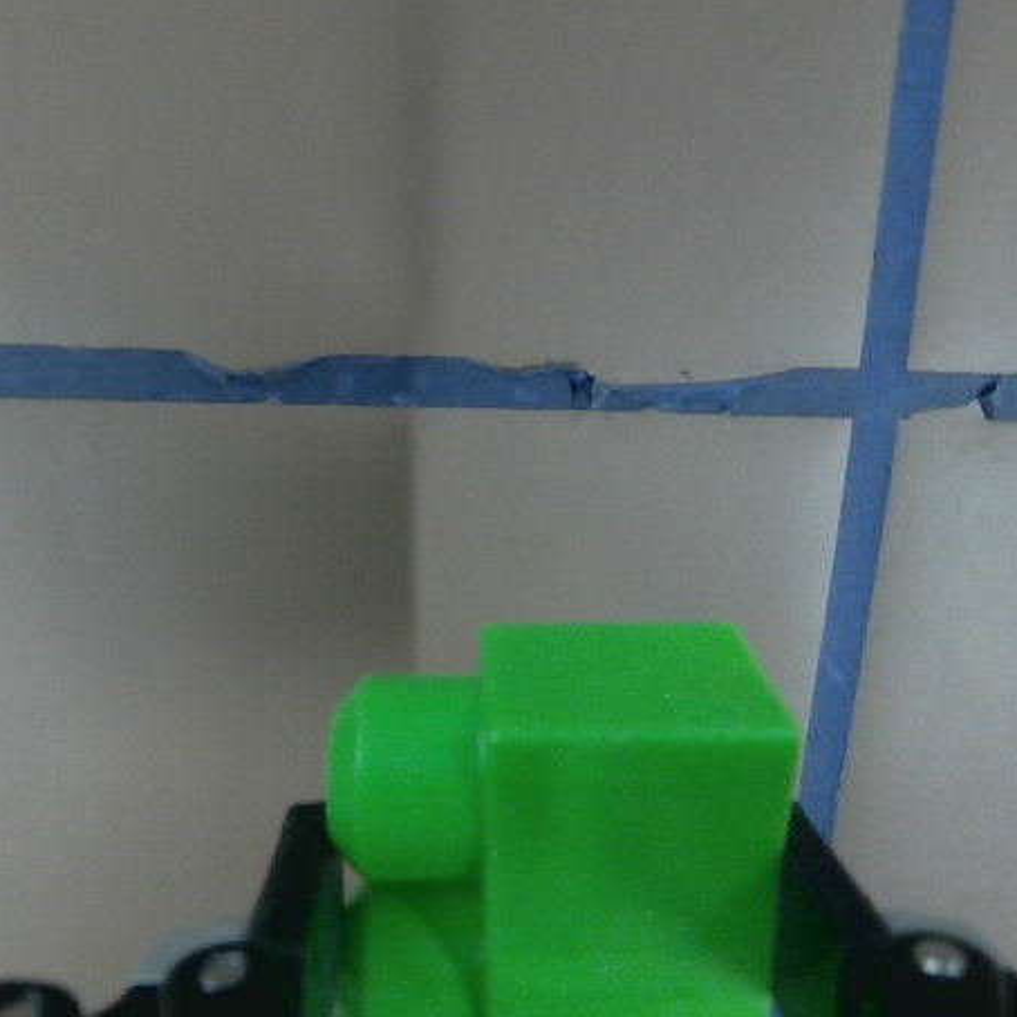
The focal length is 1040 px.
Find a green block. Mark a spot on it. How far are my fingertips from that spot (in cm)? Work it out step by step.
Where the fingertips would meet: at (542, 854), depth ~ 16.0 cm
Green block: at (558, 820), depth ~ 12.4 cm
Ahead = object depth - fingertip depth = 12.4 - 16.0 = -3.6 cm
Right of the fingertips ~ -0.1 cm
Down from the fingertips ~ -1.7 cm
Distance = sqrt(ahead**2 + right**2 + down**2) = sqrt((-3.6)**2 + (-0.1)**2 + (-1.7)**2) = 4.0 cm
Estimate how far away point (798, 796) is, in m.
0.239
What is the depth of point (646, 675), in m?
0.134
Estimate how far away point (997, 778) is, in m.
0.241
